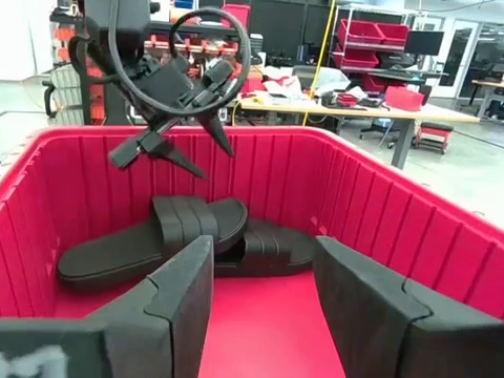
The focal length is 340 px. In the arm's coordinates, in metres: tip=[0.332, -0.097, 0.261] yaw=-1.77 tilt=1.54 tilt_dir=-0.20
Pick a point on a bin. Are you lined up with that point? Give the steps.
Bin: pixel (56, 198)
Where the gripper would land if lowered vertically: below the picture
Error right in the picture ~ -0.231 m
Error up in the picture ~ 0.310 m
Picture right, in the arm's axes = (cos(yaw), sin(yaw)) = (cos(-1.77), sin(-1.77)) = (-0.198, -0.980)
Picture up, in the arm's axes = (-sin(yaw), cos(yaw)) = (0.980, -0.198)
Move = error right * picture right + error up * picture up = -0.231 * (-0.198, -0.980) + 0.310 * (0.980, -0.198) = (0.350, 0.165) m
Target = tip + move = (0.332, -0.097) + (0.350, 0.165) = (0.682, 0.068) m
Length of the move = sqrt(0.350**2 + 0.165**2) = 0.387 m
Lined up (within 0.02 m)? 0.387 >= 0.02, so no
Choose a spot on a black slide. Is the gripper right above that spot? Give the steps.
Black slide: pixel (117, 257)
Where the gripper would land if lowered vertically: below the picture
Error right in the picture ~ -0.148 m
Error up in the picture ~ 0.287 m
Picture right, in the arm's axes = (cos(yaw), sin(yaw)) = (cos(-1.77), sin(-1.77)) = (-0.198, -0.980)
Picture up, in the arm's axes = (-sin(yaw), cos(yaw)) = (0.980, -0.198)
Move = error right * picture right + error up * picture up = -0.148 * (-0.198, -0.980) + 0.287 * (0.980, -0.198) = (0.311, 0.088) m
Target = tip + move = (0.332, -0.097) + (0.311, 0.088) = (0.643, -0.009) m
Length of the move = sqrt(0.311**2 + 0.088**2) = 0.323 m
Lined up (within 0.02 m)? 0.323 >= 0.02, so no
